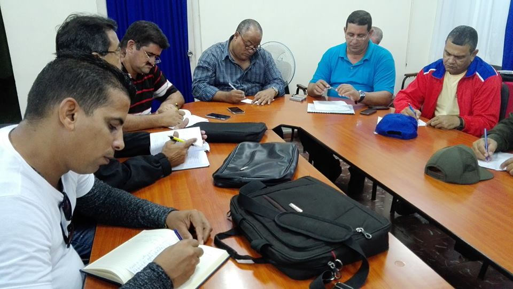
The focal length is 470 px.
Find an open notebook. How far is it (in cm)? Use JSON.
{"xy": [192, 152], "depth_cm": 196.3}
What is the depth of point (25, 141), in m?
1.11
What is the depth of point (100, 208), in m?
1.45
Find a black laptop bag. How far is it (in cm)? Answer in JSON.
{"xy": [258, 164], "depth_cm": 174.0}
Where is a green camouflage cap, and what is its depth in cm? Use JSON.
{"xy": [456, 166], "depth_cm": 167.1}
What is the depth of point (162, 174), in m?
1.74
